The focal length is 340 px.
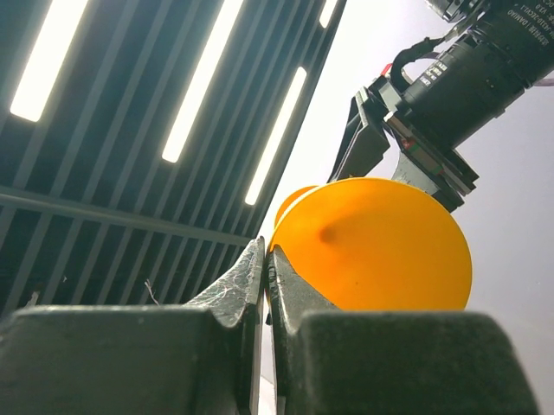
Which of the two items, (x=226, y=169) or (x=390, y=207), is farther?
(x=226, y=169)

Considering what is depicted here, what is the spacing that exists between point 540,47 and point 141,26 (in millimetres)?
1842

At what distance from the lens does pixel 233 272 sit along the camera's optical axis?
0.351 feet

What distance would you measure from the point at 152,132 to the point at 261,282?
193.6 centimetres

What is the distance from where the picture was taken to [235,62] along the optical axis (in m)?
2.19

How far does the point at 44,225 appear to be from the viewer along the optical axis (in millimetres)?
1550

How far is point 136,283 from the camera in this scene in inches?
85.41

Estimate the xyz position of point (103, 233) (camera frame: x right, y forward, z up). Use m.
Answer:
(-0.905, 1.828, -0.130)

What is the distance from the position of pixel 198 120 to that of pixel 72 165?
0.80 metres

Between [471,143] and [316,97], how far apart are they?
0.42 metres

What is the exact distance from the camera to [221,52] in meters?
2.06

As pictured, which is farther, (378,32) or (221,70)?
(221,70)

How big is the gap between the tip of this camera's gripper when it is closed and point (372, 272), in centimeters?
5.7

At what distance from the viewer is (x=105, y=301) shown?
2015 millimetres

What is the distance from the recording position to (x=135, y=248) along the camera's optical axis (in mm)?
2082

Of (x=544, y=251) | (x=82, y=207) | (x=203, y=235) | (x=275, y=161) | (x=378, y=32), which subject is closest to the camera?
(x=544, y=251)

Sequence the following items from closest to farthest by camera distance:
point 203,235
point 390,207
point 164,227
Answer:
point 390,207
point 164,227
point 203,235

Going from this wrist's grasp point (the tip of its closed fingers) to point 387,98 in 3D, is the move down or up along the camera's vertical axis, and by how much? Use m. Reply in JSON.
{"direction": "up", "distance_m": 0.098}

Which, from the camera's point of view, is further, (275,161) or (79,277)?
(275,161)

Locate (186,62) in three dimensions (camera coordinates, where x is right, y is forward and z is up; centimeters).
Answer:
(-47.3, 189.8, 82.8)

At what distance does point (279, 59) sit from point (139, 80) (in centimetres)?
119.5

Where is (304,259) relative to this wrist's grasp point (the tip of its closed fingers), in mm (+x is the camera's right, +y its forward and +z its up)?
(18, 19, -6)

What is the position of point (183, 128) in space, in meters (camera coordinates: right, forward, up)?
(-0.525, 2.034, 0.489)

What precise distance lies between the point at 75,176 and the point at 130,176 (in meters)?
0.29

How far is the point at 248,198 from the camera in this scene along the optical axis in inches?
108.49

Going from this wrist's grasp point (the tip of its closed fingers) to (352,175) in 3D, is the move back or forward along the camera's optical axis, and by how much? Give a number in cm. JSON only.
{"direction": "forward", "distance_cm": 8.6}

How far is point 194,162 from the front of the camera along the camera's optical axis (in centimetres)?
217.3
